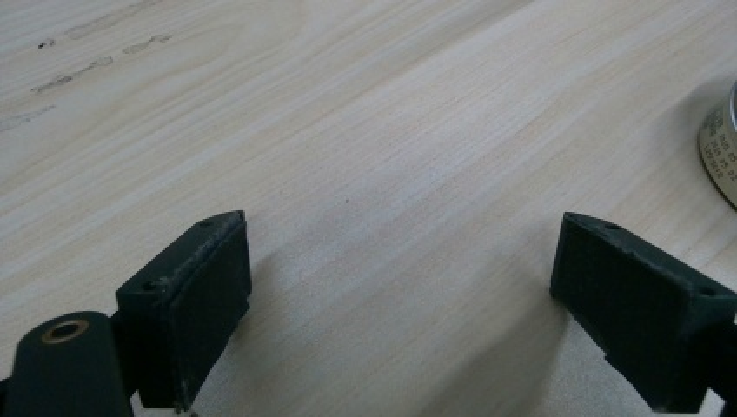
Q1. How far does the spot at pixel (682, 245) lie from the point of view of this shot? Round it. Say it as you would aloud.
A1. Eleven centimetres.

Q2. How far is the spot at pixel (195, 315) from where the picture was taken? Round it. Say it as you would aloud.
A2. Seven centimetres.

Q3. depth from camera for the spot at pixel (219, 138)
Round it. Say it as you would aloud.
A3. Thirteen centimetres.

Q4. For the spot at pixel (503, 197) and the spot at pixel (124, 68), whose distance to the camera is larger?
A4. The spot at pixel (124, 68).

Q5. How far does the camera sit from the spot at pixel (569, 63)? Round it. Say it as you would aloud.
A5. Fourteen centimetres.

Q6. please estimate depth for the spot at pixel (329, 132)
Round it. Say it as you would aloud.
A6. Thirteen centimetres.

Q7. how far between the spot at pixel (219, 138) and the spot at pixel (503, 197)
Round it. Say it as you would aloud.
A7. Ten centimetres.

